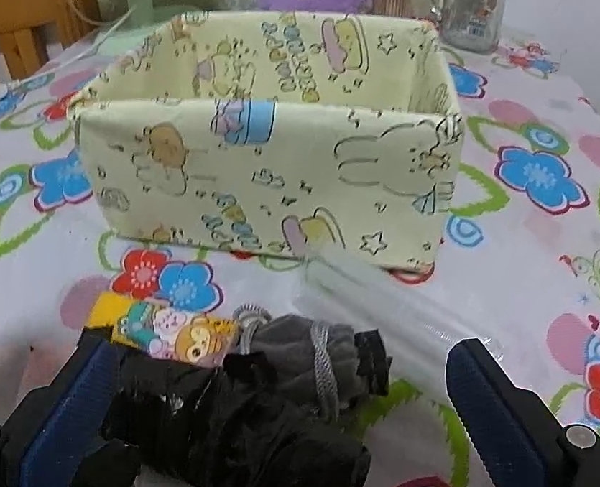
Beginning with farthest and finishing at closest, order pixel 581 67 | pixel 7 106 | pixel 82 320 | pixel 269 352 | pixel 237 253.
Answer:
pixel 581 67 → pixel 7 106 → pixel 237 253 → pixel 82 320 → pixel 269 352

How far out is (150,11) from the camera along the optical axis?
0.53 m

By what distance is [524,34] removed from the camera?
1.833ft

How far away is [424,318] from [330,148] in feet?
0.28

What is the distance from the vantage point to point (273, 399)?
0.14 m

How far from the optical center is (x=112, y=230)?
0.27 metres

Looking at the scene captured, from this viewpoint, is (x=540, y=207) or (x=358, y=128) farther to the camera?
(x=540, y=207)

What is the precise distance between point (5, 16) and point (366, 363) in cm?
85.2

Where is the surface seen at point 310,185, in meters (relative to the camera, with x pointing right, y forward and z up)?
(0.005, 0.205, 0.027)

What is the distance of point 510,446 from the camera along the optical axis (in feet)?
0.26

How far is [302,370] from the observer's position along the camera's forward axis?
170 millimetres

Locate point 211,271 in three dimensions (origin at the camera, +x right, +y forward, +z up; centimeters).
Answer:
(-5.0, 24.7, -1.6)

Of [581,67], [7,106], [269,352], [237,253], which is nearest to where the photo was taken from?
[269,352]

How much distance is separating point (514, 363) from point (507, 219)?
0.360 ft

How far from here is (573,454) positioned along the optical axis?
0.07 meters

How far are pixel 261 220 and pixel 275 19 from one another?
0.16 m

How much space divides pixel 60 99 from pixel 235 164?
0.35 meters

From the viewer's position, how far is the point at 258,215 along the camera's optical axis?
224mm

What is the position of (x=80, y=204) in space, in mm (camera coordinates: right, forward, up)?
(-160, 294, 27)

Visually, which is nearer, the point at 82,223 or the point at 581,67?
the point at 82,223

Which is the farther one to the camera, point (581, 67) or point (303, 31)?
point (581, 67)

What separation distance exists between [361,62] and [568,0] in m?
0.50

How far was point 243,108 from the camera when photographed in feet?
0.60
